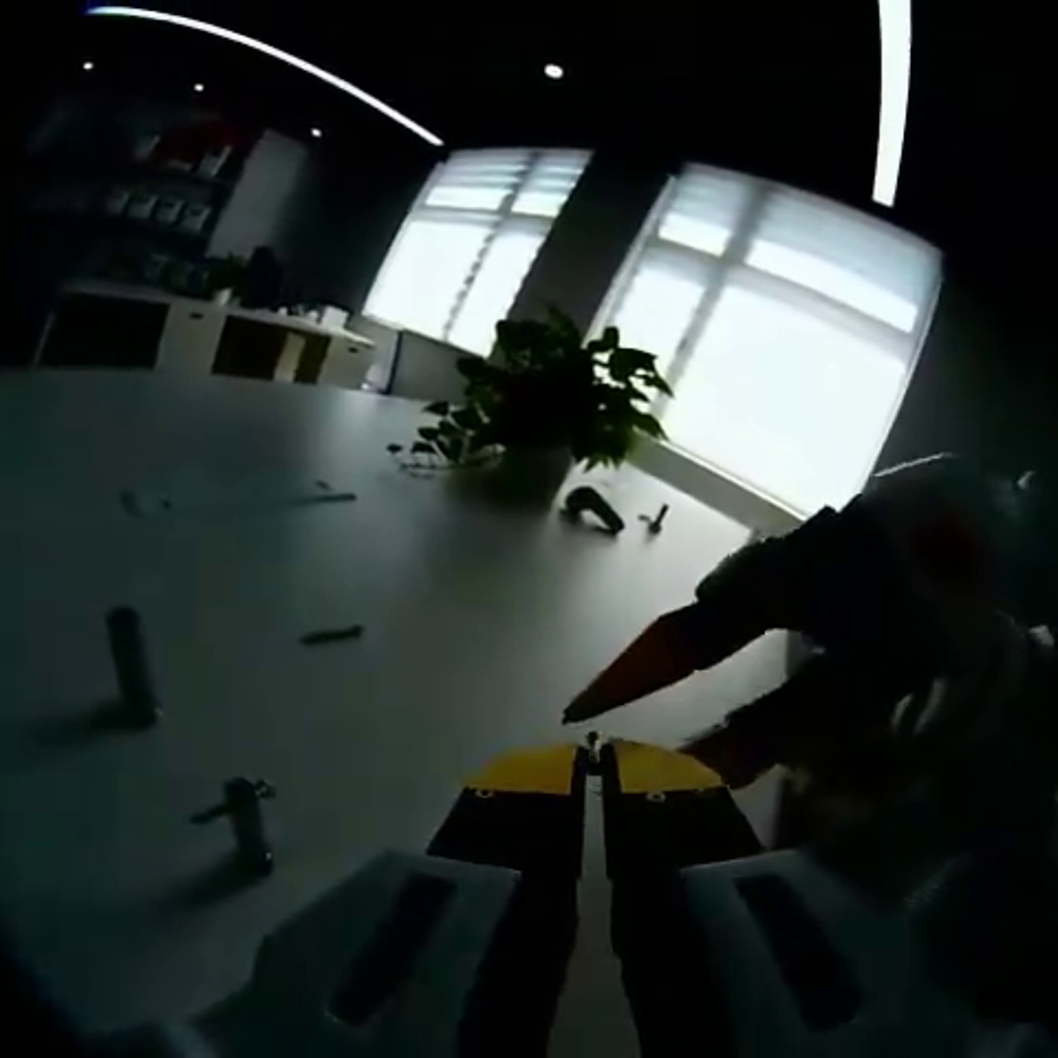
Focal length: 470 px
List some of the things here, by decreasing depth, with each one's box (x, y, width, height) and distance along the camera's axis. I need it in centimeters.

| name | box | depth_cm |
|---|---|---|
| white cabinet | [317, 337, 56, 53] | 273.0 |
| green potted plant | [410, 306, 262, 192] | 82.1 |
| dark cylindrical part | [225, 778, 48, 97] | 11.5 |

